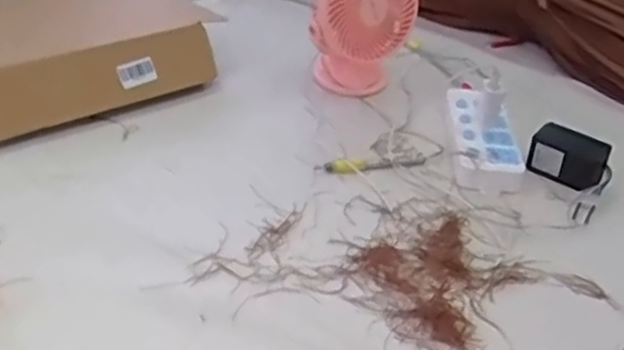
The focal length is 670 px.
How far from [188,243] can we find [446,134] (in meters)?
0.358

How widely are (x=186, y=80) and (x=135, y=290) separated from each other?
389 mm

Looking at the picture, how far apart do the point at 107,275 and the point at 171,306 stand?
7.2cm

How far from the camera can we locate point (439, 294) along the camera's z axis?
0.580 meters

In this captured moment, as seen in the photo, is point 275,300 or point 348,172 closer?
point 275,300

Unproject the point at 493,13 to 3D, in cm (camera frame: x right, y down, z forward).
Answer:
(27.8, -24.9, 103.7)

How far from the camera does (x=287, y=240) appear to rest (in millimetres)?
639

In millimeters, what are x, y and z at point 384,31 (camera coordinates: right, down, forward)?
(92, -184, 855)

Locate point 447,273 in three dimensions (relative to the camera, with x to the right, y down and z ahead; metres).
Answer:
(0.123, 0.089, 0.612)

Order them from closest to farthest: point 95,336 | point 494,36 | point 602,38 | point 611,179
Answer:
point 95,336, point 611,179, point 602,38, point 494,36

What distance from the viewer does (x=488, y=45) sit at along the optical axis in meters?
1.075

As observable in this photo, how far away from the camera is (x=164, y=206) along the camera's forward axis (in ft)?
2.227

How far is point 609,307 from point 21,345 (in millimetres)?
496

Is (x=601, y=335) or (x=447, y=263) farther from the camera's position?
(x=447, y=263)

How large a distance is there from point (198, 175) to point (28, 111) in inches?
8.46

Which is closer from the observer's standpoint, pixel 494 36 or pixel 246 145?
pixel 246 145

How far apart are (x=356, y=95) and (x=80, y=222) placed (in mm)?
416

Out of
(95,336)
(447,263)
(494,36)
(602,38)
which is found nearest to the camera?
(95,336)

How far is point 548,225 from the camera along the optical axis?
683 millimetres

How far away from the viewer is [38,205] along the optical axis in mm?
659

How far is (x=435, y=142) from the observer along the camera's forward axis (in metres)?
0.819

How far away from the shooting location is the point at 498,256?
642mm

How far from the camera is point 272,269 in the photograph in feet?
1.971
